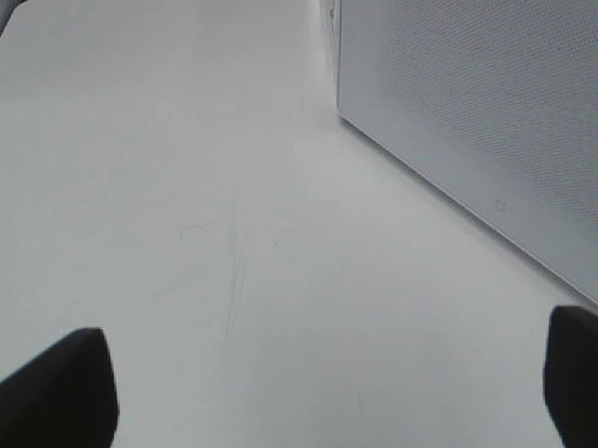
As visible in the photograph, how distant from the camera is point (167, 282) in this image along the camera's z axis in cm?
43.4

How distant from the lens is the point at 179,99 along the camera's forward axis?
570 millimetres

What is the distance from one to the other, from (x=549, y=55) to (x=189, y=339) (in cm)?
28.2

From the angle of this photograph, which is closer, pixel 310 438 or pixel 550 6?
pixel 550 6

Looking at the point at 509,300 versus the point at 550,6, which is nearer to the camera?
the point at 550,6

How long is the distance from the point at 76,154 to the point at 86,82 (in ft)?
0.34

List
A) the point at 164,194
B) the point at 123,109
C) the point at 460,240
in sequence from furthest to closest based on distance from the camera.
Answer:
the point at 123,109 → the point at 164,194 → the point at 460,240

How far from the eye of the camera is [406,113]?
464mm

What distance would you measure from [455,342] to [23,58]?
500 mm

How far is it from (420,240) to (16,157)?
34.3 cm

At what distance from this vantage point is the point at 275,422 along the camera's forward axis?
0.36 m

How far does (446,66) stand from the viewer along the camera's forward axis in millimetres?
405

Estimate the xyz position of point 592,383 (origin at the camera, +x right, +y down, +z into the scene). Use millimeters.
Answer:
(50, 27, 101)

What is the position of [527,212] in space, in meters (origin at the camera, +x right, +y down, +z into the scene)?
(0.159, -0.008, 0.413)

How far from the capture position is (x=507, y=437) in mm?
353

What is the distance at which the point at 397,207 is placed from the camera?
47.5 centimetres

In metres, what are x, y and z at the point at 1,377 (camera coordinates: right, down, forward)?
(-0.183, 0.095, 0.391)

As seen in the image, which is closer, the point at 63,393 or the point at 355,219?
the point at 63,393

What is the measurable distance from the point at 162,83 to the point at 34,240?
0.20m

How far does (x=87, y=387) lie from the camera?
0.11m

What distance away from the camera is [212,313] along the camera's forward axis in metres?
0.41

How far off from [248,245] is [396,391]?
153mm

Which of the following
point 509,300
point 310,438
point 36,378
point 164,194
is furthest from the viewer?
point 164,194
